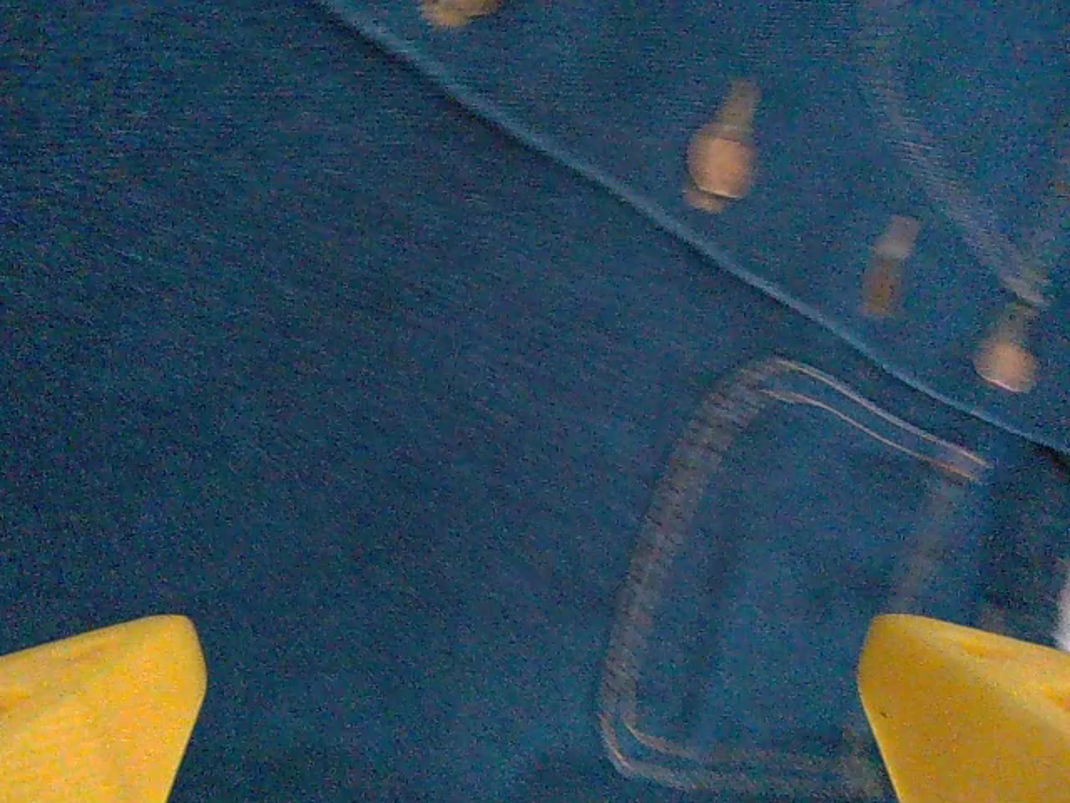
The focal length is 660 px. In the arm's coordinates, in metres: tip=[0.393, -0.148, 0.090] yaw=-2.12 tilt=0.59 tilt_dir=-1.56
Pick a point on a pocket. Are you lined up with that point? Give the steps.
Pocket: pixel (805, 517)
Spot straight below the gripper: (398, 530)
Offset right in the picture ≈ 0.121 m
Offset up in the picture ≈ -0.016 m
Picture right, in the arm's axes = (cos(yaw), sin(yaw)) = (cos(-2.12), sin(-2.12)) = (-0.522, -0.853)
Picture up, in the arm's axes = (-sin(yaw), cos(yaw)) = (0.853, -0.522)
Move = offset right × picture right + offset up × picture up = 0.121 × (-0.522, -0.853) + (-0.016) × (0.853, -0.522) = (-0.077, -0.095) m
Target = tip + move = (0.393, -0.148) + (-0.077, -0.095) = (0.316, -0.243) m
Distance to move = √((-0.077)² + (-0.095)²) = 0.122 m
Lined up (within 0.02 m)? 0.122 ≥ 0.02, so no
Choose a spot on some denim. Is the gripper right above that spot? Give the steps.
Denim: pixel (514, 502)
Spot straight below the gripper: (398, 530)
Offset right in the picture ≈ 0.028 m
Offset up in the picture ≈ 0.003 m
Picture right, in the arm's axes = (cos(yaw), sin(yaw)) = (cos(-2.12), sin(-2.12)) = (-0.522, -0.853)
Picture up, in the arm's axes = (-sin(yaw), cos(yaw)) = (0.853, -0.522)
Move = offset right × picture right + offset up × picture up = 0.028 × (-0.522, -0.853) + 0.003 × (0.853, -0.522) = (-0.012, -0.025) m
Target = tip + move = (0.393, -0.148) + (-0.012, -0.025) = (0.381, -0.173) m
Distance to move = √((-0.012)² + (-0.025)²) = 0.028 m
Lined up (within 0.02 m)? 0.028 ≥ 0.02, so no
